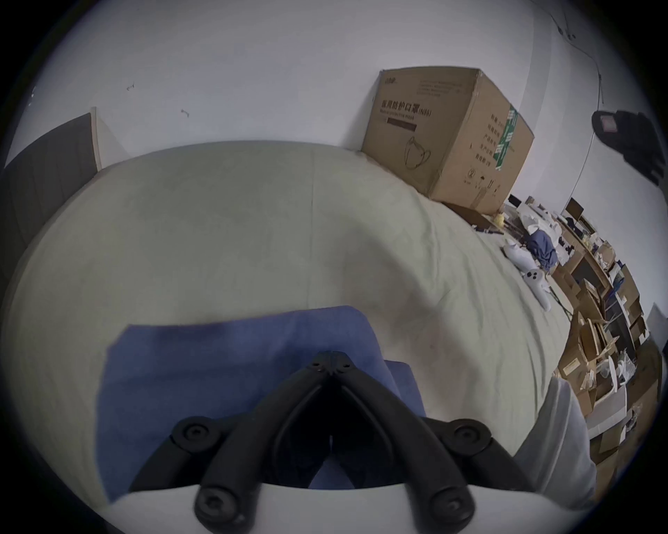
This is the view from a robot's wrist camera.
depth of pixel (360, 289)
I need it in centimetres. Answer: It's about 22.9 centimetres away.
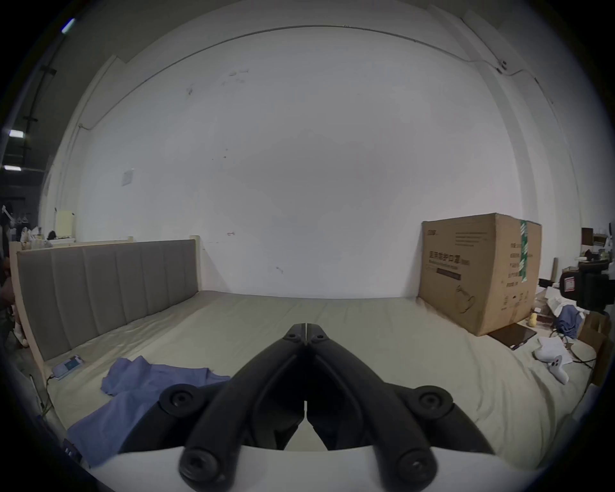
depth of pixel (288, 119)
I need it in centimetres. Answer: It's about 105.1 centimetres away.
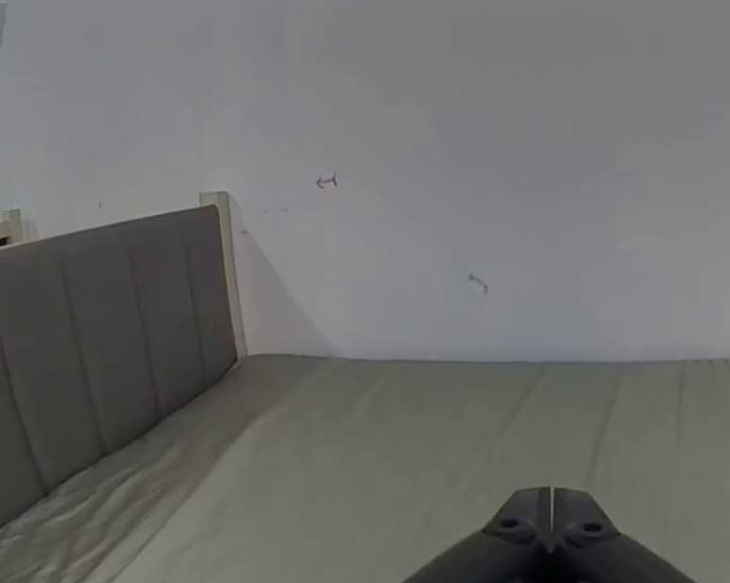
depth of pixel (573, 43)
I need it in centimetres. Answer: It's about 92.8 centimetres away.
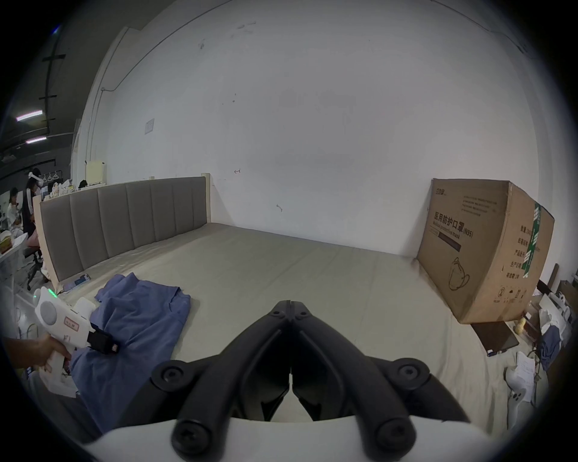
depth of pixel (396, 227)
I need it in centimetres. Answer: It's about 89.0 centimetres away.
